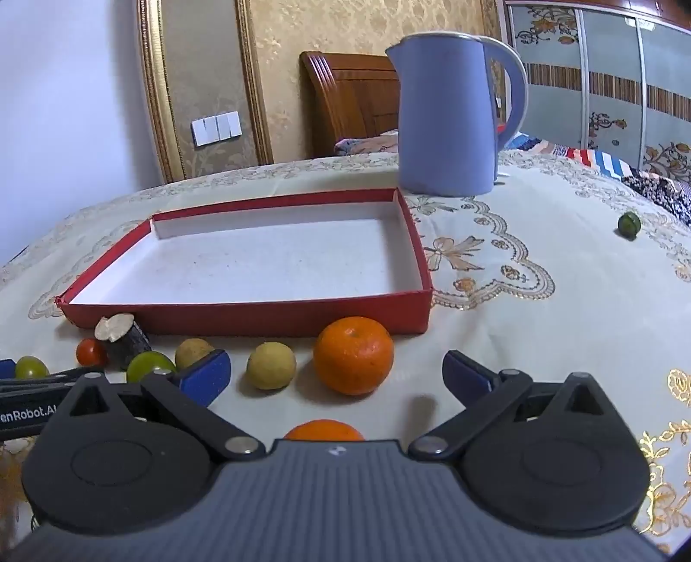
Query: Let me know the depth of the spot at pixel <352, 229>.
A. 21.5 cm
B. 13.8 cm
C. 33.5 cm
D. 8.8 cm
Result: C
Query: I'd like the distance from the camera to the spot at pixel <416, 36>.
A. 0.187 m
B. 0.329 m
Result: B
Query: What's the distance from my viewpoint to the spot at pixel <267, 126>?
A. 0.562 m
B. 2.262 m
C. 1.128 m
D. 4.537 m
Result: C
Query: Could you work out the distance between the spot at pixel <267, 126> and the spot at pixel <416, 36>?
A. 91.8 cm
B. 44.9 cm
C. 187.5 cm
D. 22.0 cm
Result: A
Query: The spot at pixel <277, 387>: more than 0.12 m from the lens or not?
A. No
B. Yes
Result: B
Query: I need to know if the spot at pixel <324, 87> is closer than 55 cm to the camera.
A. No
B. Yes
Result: A
